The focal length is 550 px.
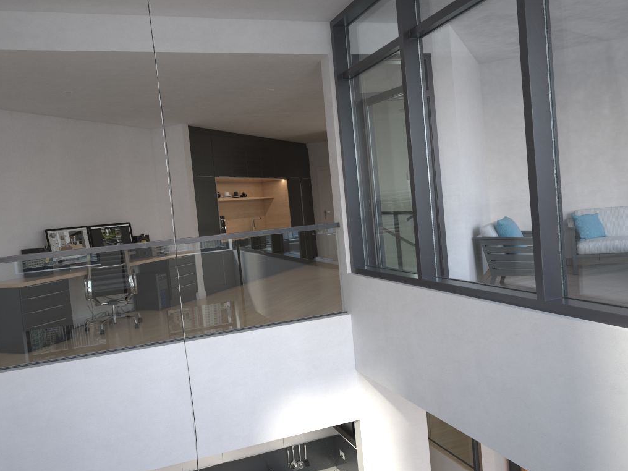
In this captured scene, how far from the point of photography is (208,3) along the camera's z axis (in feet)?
14.7

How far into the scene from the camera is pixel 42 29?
14.2 ft

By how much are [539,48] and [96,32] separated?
3426mm

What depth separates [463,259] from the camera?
12.5ft

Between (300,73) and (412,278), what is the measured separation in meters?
2.76

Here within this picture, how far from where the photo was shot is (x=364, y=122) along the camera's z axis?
5.01 metres

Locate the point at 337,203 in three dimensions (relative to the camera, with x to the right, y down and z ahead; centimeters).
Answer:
(23, -32, 537)

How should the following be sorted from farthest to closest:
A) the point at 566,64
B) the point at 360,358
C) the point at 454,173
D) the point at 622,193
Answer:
the point at 360,358
the point at 454,173
the point at 566,64
the point at 622,193

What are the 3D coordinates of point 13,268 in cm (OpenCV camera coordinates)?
(-241, 27, 439)

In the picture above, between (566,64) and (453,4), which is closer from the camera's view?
(566,64)

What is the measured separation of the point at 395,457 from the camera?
554cm

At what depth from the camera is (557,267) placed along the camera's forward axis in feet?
9.81

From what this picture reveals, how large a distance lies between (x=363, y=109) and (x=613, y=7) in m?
2.64

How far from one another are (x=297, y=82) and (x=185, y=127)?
2792mm

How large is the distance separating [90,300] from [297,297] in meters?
1.83

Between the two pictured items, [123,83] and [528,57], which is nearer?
[528,57]

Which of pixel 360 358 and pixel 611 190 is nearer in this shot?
pixel 611 190

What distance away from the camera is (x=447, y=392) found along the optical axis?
3880mm

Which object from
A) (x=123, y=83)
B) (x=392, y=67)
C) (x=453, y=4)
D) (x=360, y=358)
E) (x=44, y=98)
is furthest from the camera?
(x=44, y=98)

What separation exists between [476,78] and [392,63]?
1.11m

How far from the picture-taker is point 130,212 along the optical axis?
8067 mm

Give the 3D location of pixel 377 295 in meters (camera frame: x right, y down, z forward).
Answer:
(0.55, 0.52, 4.74)

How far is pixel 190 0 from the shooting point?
173 inches
